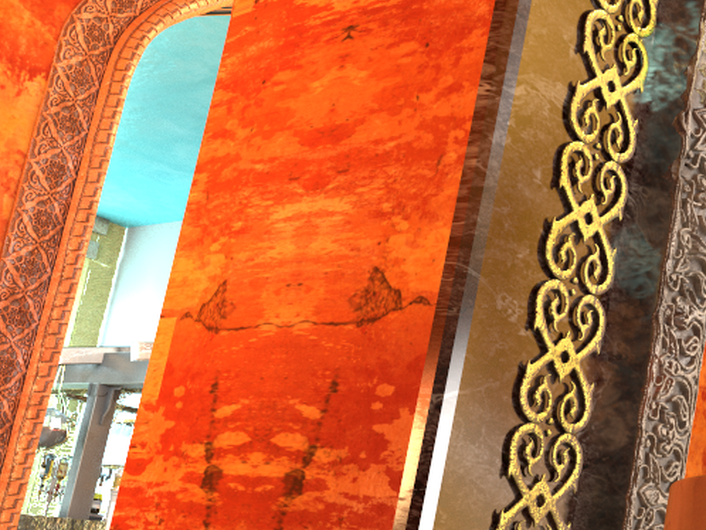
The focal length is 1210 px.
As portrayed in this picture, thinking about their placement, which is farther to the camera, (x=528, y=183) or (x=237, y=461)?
(x=237, y=461)

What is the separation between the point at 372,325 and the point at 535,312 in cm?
36

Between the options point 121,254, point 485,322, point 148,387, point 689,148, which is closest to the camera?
point 485,322

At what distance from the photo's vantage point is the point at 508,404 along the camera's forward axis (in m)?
2.75

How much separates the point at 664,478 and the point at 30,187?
3.45 meters

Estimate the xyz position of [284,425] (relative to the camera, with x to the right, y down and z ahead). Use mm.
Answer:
(-151, 373, 2991)

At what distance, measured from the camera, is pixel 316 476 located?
9.33 ft

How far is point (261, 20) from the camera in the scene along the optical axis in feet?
11.9

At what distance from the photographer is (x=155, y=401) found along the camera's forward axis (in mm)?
3430

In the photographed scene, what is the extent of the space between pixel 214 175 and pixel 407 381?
107 centimetres

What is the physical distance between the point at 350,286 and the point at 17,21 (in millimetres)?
3161

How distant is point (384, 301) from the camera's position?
9.36 feet

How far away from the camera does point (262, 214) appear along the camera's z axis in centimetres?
332

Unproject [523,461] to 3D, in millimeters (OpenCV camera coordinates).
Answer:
(368, 440, 2769)

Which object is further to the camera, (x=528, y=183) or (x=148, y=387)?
(x=148, y=387)

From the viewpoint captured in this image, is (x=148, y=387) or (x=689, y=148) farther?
(x=148, y=387)

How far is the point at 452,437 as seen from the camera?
264cm

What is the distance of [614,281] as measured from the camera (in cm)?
300

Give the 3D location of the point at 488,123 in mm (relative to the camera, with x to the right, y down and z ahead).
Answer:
(284, -316, 2794)

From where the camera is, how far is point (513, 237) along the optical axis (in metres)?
2.80

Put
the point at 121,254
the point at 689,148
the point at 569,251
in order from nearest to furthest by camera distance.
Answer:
1. the point at 569,251
2. the point at 689,148
3. the point at 121,254

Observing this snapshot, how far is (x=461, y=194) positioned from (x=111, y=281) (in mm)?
12141

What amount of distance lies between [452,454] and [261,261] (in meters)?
0.85
